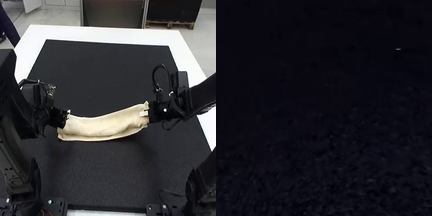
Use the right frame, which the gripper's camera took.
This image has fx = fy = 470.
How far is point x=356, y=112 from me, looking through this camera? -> 0.216 metres or so.
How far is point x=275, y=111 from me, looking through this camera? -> 0.224 metres or so.
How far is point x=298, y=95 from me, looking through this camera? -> 0.229 metres or so.
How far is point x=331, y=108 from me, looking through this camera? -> 0.220 metres or so.
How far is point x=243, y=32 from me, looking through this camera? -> 0.267 metres or so.
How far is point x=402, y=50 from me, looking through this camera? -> 0.238 metres or so.
